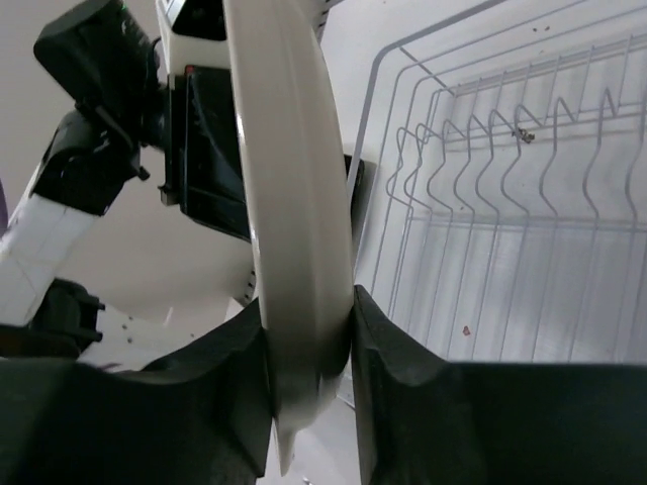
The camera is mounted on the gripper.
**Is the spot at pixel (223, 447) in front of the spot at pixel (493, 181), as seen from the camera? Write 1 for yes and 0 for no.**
1

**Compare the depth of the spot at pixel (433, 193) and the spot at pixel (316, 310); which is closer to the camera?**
The spot at pixel (316, 310)

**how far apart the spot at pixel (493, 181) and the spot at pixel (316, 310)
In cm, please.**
39.9 centimeters

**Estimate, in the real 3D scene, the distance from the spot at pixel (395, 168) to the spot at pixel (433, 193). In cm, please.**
9.1 centimeters

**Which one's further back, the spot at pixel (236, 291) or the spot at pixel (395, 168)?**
The spot at pixel (236, 291)

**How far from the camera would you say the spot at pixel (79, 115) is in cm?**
32.7 centimeters

